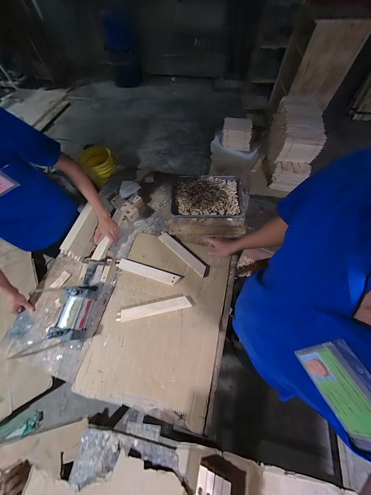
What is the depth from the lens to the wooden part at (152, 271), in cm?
78.8
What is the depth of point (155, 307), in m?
0.705
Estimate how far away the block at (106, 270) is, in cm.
80.5
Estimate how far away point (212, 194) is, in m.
0.909
